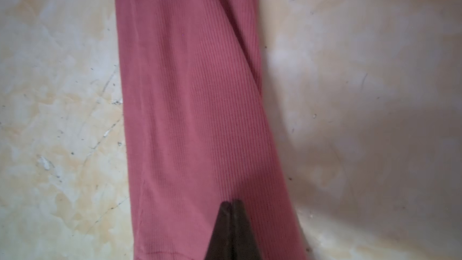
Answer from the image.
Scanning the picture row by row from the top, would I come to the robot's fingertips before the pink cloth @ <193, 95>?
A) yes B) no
B
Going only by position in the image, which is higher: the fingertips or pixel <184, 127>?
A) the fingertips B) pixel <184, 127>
B
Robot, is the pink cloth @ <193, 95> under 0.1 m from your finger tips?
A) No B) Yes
B
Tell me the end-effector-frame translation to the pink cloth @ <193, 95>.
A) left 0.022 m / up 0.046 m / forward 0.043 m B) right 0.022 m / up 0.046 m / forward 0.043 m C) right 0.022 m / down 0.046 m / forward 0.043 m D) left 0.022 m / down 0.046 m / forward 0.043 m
A
